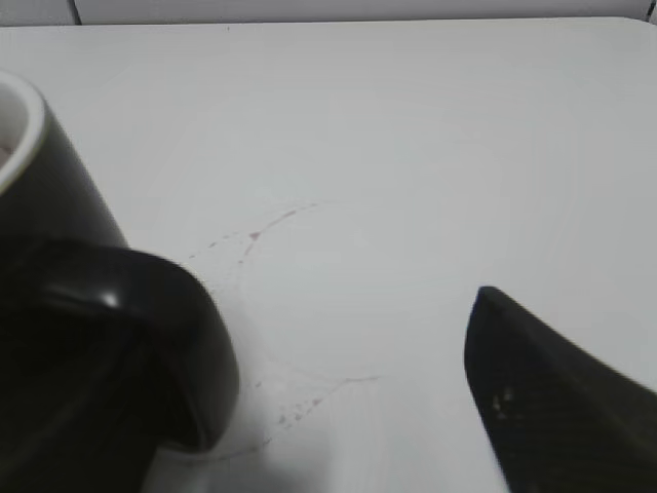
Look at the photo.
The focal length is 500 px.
In camera coordinates, point 606,426 has a depth of 6.9 centimeters.
Measured from the camera, point 255,237 is 19.5 centimeters away.
Going straight from point 18,83 to point 606,426 covers 12.6 centimeters.
When point 270,127 and point 618,395 are compared by camera distance, the farther is point 270,127.
The real-world distance between point 597,448 and point 270,127 is approximately 21.0 centimeters.
Point 18,83 has a depth from the camera of 10.9 centimeters.
